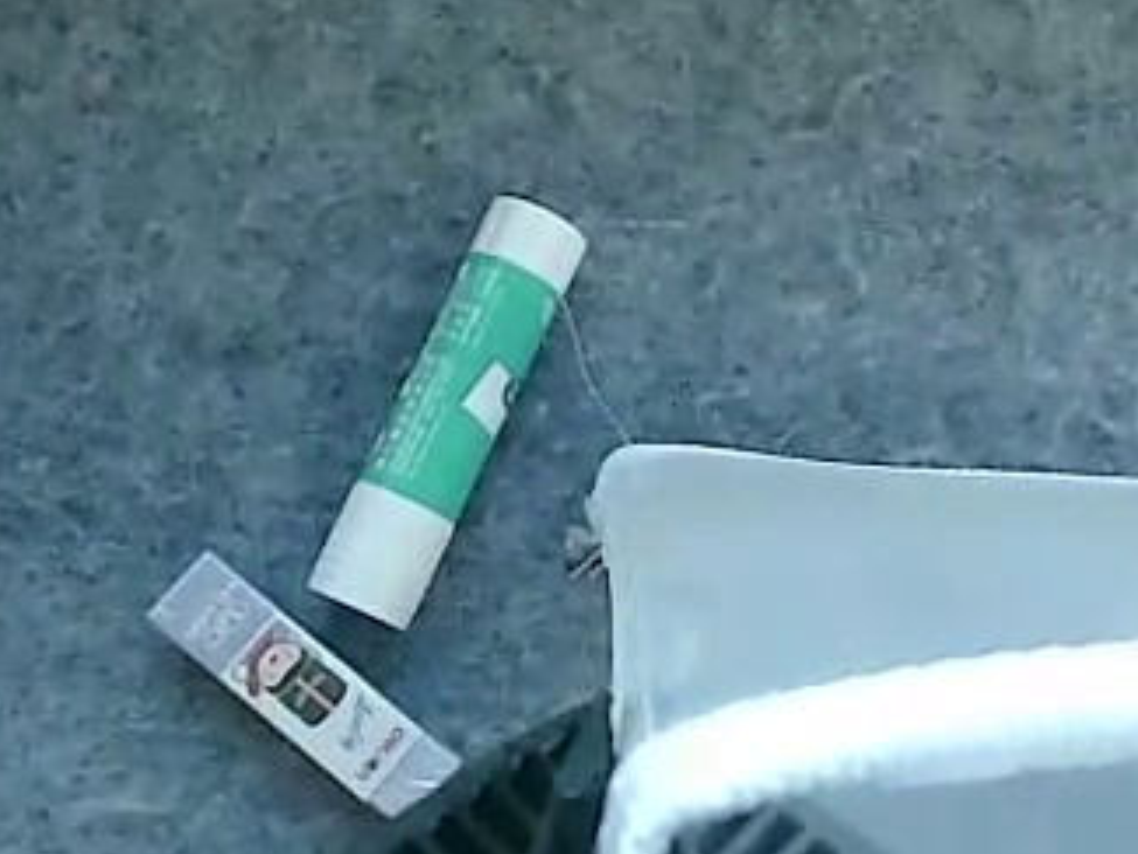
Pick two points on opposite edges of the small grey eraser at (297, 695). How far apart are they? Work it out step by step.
True span ~ 1.6 cm
Endpoints: (272, 727), (332, 654)
Apparent span = sqrt((332 - 272)**2 + (727 - 654)**2) = 94 px
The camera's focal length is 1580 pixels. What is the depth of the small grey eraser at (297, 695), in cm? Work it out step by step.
Depth = focal length * true span / apparent span = 1580 * 1.6 / 94 = 26.9 cm
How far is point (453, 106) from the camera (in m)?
0.296
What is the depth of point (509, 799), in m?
0.123
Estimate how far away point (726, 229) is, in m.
0.297
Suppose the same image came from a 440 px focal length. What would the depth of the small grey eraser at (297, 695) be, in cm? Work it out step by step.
Depth = focal length * true span / apparent span = 440 * 1.6 / 94 = 7.5 cm
